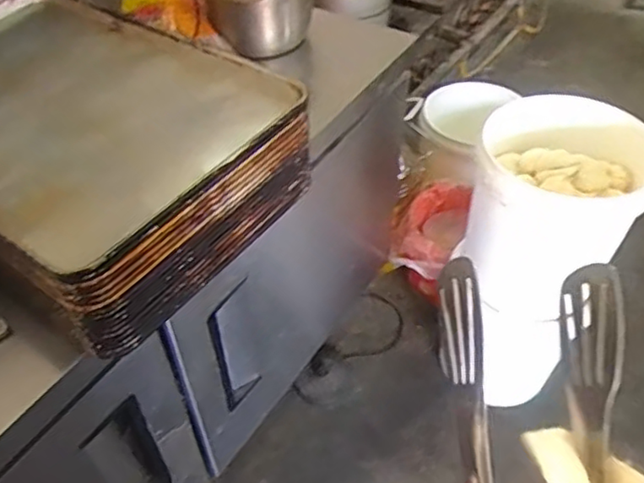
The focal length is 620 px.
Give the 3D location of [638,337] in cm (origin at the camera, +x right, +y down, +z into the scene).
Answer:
(82.5, 25.2, 169.8)

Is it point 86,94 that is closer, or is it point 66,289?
point 66,289

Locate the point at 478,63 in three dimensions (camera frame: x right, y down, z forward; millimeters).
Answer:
(615, -702, 2528)

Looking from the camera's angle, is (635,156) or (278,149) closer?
(278,149)

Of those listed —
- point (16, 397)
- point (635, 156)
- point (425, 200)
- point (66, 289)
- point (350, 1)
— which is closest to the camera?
point (66, 289)

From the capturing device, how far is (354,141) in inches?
45.96

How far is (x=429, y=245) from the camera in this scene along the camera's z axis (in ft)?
5.15

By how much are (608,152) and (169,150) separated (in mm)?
858

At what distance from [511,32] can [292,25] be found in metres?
1.67

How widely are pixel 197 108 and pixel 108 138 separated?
0.391 feet

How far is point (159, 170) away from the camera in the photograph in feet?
2.53

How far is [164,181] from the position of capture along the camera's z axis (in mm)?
769

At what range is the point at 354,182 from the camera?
123.4cm

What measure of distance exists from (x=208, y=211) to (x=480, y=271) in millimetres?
668

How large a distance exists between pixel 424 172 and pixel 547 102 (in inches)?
20.35

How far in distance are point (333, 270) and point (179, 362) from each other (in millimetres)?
454

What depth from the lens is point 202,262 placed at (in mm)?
744

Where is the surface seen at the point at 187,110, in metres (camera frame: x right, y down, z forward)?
(-0.172, -0.168, 0.783)

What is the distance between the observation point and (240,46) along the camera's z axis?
1165 mm

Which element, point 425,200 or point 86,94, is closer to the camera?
point 86,94

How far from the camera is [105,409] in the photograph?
0.80 m

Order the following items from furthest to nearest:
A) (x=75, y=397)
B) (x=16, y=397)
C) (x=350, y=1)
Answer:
1. (x=350, y=1)
2. (x=16, y=397)
3. (x=75, y=397)

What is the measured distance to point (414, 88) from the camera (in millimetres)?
2083
